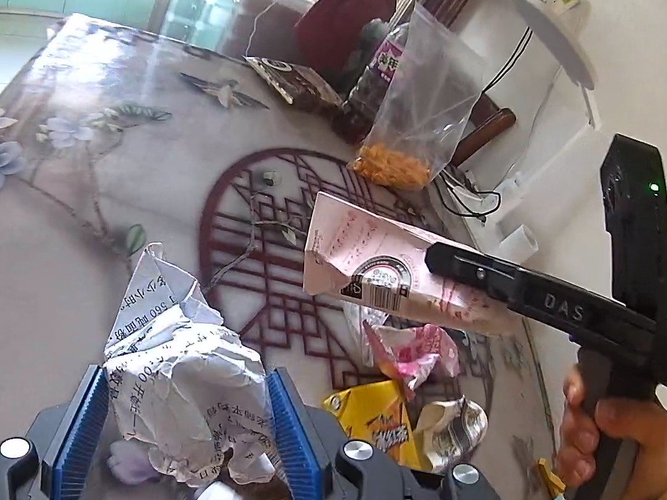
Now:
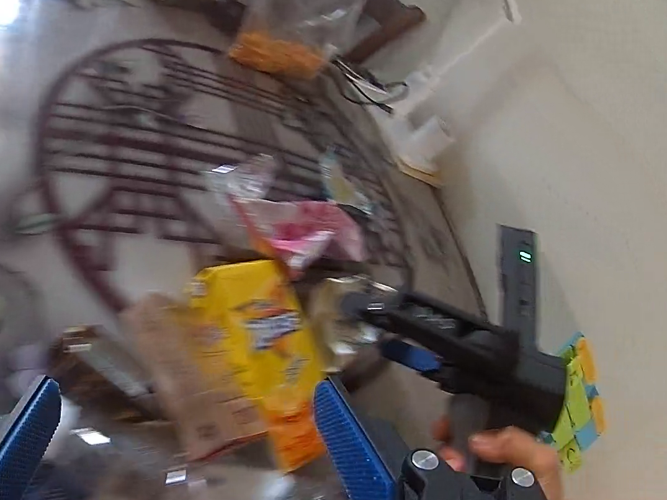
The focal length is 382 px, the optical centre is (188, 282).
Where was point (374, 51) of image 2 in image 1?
[470, 155]
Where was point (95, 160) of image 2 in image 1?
[251, 276]
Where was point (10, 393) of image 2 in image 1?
[175, 479]
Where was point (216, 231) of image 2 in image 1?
[349, 349]
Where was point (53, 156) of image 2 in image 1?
[218, 269]
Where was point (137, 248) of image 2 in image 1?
[287, 361]
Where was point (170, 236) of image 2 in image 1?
[313, 352]
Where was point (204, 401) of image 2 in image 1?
hidden
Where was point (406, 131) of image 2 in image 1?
[496, 239]
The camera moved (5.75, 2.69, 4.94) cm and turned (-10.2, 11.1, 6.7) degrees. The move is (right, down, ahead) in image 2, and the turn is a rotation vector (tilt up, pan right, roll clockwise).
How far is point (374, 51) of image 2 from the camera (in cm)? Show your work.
In image 1: (470, 155)
Lens distortion: too large to triangulate
Estimated depth: about 65.9 cm
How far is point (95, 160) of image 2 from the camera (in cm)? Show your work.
In image 1: (251, 276)
Lens distortion: too large to triangulate
Estimated depth: about 27.3 cm
